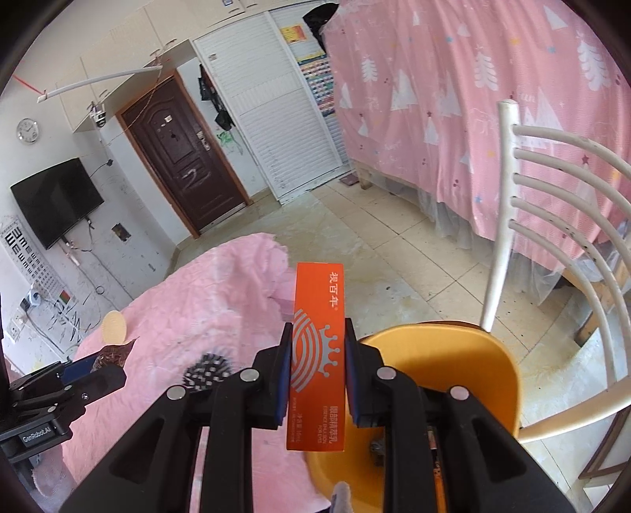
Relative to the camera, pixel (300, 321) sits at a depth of 10.6 centimeters.
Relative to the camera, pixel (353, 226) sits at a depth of 164.8 centimeters.
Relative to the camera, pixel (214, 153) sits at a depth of 244.6 centimeters.
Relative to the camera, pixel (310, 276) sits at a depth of 11.9 centimeters.
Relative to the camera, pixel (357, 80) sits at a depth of 119.7 centimeters.
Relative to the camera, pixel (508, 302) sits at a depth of 79.7 centimeters.
